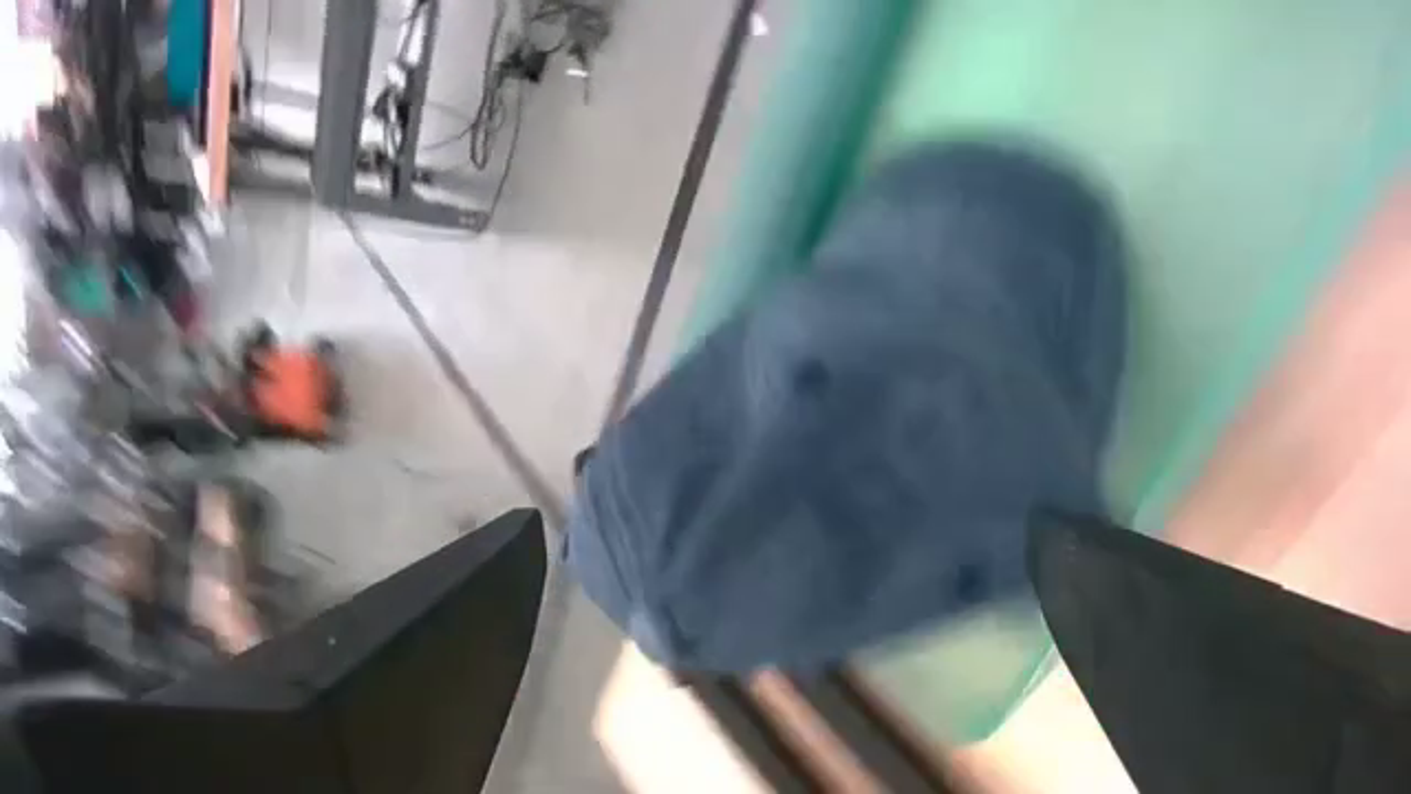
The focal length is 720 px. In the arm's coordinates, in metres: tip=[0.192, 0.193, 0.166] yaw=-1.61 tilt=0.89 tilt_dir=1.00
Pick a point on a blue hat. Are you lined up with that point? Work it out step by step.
Blue hat: pixel (882, 420)
Where the gripper would land if lowered vertically: (985, 502)
Error right in the image: about -0.016 m
Error up in the image: about 0.018 m
Image right, in the arm's axes = (cos(yaw), sin(yaw)) = (cos(-1.61), sin(-1.61)) = (-0.039, -0.999)
Image up, in the arm's axes = (-sin(yaw), cos(yaw)) = (0.999, -0.039)
Move = error right * image right + error up * image up = -0.016 * (-0.039, -0.999) + 0.018 * (0.999, -0.039) = (0.019, 0.015) m
Goal = tip + move = (0.192, 0.193) + (0.019, 0.015) = (0.211, 0.208) m
Length of the move = sqrt(0.019^2 + 0.015^2) = 0.024 m
Lined up (within 0.02 m)? 0.024 >= 0.02, so no
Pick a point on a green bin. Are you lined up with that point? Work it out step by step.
Green bin: pixel (1235, 201)
Where the gripper would land if lowered vertically: (985, 502)
Error right in the image: about 0.030 m
Error up in the image: about 0.084 m
Image right, in the arm's axes = (cos(yaw), sin(yaw)) = (cos(-1.61), sin(-1.61)) = (-0.039, -0.999)
Image up, in the arm's axes = (-sin(yaw), cos(yaw)) = (0.999, -0.039)
Move = error right * image right + error up * image up = 0.030 * (-0.039, -0.999) + 0.084 * (0.999, -0.039) = (0.083, -0.033) m
Goal = tip + move = (0.192, 0.193) + (0.083, -0.033) = (0.275, 0.160) m
Length of the move = sqrt(0.083^2 + (-0.033)^2) = 0.089 m
Lined up (within 0.02 m)? 0.089 >= 0.02, so no
